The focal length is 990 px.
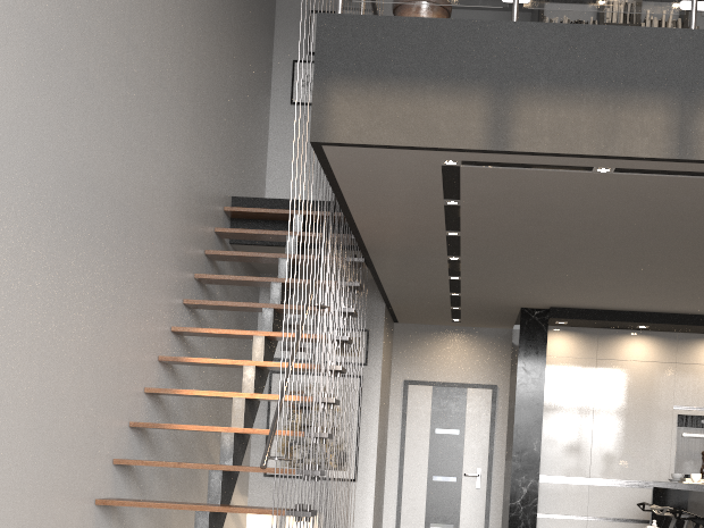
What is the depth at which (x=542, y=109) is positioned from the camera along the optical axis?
4783 millimetres

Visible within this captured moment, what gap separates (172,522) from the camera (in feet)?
22.2

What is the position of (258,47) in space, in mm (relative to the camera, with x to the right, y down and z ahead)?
(-794, -1831, 9296)

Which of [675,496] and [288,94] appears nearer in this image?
[675,496]

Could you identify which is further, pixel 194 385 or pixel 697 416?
pixel 697 416

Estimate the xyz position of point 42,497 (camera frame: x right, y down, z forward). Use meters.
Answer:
(-1.47, 1.10, 4.71)

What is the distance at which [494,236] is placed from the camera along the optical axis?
6430 mm

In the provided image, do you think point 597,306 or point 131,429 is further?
point 597,306

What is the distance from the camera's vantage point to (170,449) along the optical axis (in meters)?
6.74

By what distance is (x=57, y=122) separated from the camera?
4985mm

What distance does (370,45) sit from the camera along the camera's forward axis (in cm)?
493

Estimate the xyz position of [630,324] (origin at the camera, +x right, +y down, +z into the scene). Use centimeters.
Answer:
(250, 52, 887)

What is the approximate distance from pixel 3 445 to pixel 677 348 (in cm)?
657

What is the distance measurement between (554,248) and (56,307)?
3.24 m

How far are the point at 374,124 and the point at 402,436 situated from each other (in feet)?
19.5

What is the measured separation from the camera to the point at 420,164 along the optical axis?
5068mm

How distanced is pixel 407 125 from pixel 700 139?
135 cm

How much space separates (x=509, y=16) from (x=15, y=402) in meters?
7.94

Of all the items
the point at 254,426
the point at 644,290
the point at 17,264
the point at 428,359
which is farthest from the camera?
the point at 428,359

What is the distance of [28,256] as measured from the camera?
4640 millimetres

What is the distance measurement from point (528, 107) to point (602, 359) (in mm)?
4883

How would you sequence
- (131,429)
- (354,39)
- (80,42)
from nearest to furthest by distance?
(354,39) → (80,42) → (131,429)

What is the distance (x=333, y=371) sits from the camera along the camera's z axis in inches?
244
